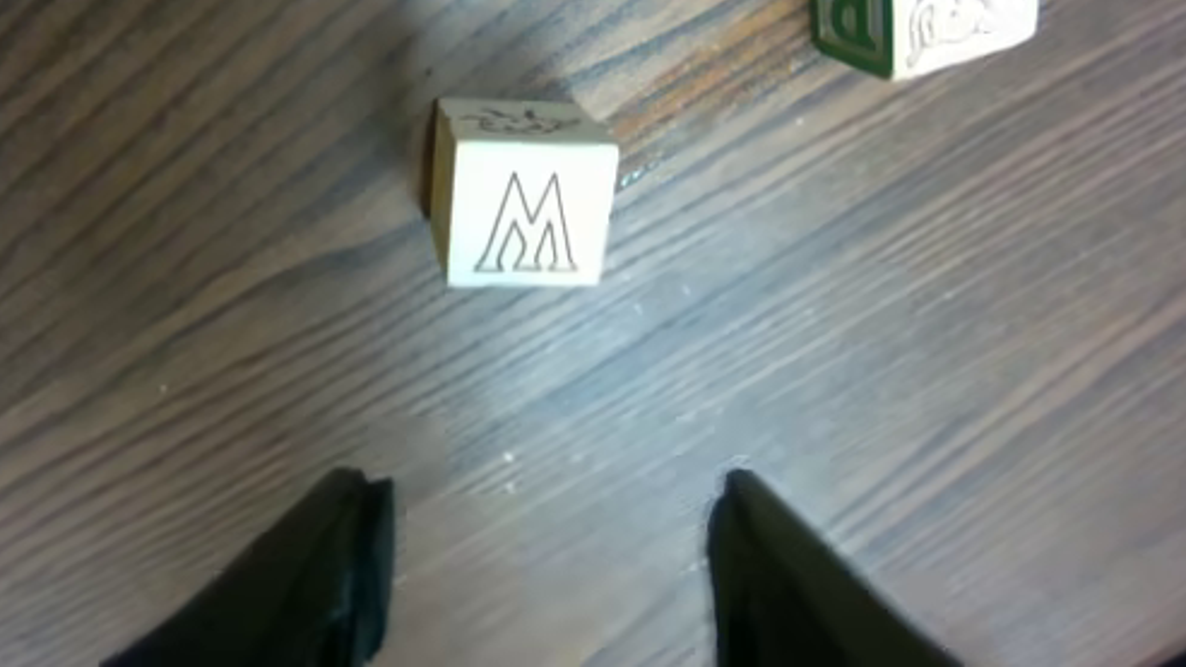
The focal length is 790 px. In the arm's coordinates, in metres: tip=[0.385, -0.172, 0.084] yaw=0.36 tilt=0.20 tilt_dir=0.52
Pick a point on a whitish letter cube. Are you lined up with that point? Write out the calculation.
Whitish letter cube: pixel (525, 172)
Where the gripper would land: (457, 285)
Gap right in the picture ≈ 0.013 m
Gap up in the picture ≈ 0.022 m
Picture right, in the arm's axes = (cos(yaw), sin(yaw)) = (cos(0.36), sin(0.36)) = (0.936, 0.352)
Picture up, in the arm's axes = (-sin(yaw), cos(yaw)) = (-0.352, 0.936)
Move = gap right × picture right + gap up × picture up = 0.013 × (0.936, 0.352) + 0.022 × (-0.352, 0.936) = (0.004, 0.025) m
New position = tip + move = (0.385, -0.172) + (0.004, 0.025) = (0.389, -0.147) m
Distance to move = √(0.004² + 0.025²) = 0.025 m
Lined up (within 0.02 m)? 0.025 ≥ 0.02, so no
